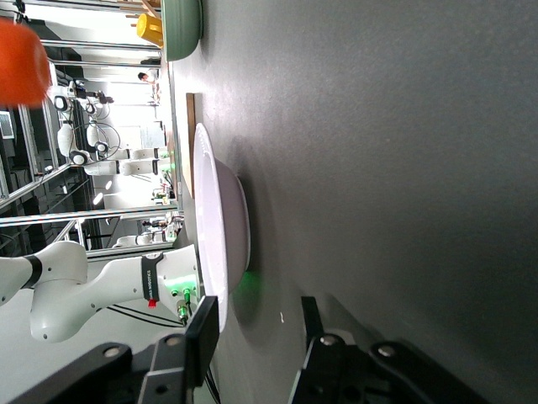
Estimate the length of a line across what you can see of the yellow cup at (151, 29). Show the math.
Actual size ≈ 6.5 cm
Endpoints: (147, 39), (157, 18)
Size in the image = √((157 - 147)² + (39 - 18)²) = 23 px
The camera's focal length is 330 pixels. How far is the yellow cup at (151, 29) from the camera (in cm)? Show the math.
Depth = focal length × actual size / size in the image = 330 × 6.5 / 23 = 93.3 cm
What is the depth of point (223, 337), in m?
0.538
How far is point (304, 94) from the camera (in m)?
0.173
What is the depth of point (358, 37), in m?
0.124
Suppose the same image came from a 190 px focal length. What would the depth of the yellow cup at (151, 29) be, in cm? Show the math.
Depth = focal length × actual size / size in the image = 190 × 6.5 / 23 = 53.7 cm
